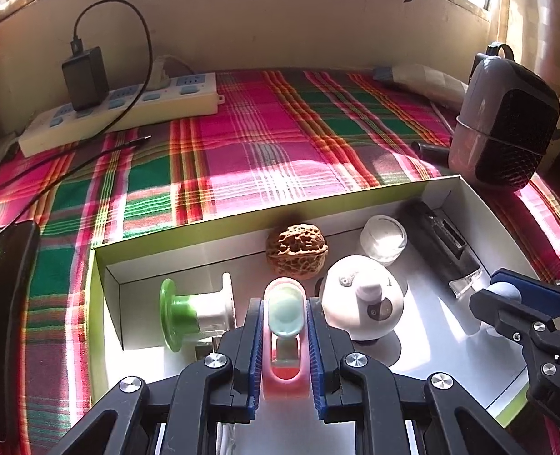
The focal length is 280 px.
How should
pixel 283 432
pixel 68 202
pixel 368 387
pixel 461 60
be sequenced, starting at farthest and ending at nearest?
pixel 461 60
pixel 68 202
pixel 283 432
pixel 368 387

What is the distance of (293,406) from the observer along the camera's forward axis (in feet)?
0.354

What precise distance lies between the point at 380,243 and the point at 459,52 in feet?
1.808

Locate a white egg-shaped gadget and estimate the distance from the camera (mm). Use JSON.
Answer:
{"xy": [364, 303], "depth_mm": 124}

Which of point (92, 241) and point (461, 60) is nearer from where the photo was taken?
point (92, 241)

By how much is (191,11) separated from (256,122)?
215 millimetres

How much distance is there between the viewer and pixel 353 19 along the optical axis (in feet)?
1.128

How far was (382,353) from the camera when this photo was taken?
0.126 meters

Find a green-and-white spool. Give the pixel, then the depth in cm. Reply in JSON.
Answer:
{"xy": [193, 312], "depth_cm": 10.8}

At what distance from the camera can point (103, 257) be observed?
0.119 metres

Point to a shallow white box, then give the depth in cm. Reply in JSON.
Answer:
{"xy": [239, 217], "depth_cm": 13.5}

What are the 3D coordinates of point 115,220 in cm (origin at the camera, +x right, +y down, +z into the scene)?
(-11.5, -0.5, 17.1)

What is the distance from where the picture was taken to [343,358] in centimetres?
7.6

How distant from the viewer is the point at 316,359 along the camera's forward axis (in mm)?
78

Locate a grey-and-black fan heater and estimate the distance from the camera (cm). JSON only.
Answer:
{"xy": [507, 126], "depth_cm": 16.6}

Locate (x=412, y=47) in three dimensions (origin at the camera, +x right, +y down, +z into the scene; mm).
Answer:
(239, -331, 391)

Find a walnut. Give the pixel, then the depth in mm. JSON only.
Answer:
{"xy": [297, 250], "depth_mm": 136}

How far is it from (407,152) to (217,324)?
9.59 inches

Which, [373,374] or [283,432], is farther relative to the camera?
[283,432]

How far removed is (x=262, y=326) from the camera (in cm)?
10.1

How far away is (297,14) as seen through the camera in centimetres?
32.6

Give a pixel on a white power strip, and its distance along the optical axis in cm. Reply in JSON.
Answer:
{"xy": [121, 108], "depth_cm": 23.9}

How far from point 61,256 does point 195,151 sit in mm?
137
